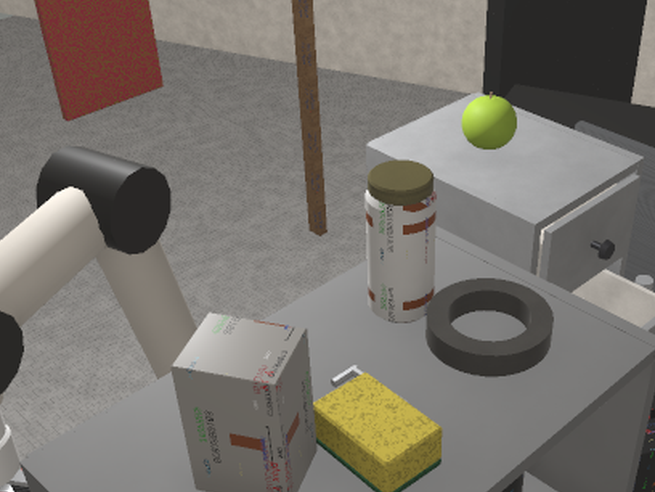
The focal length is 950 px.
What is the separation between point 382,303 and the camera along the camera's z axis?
873mm

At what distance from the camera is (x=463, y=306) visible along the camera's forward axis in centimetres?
88.6

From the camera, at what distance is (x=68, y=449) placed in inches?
30.36

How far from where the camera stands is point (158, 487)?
730mm

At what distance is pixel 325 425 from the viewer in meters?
0.73

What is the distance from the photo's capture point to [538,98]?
2452 mm

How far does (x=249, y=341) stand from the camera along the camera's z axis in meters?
0.68
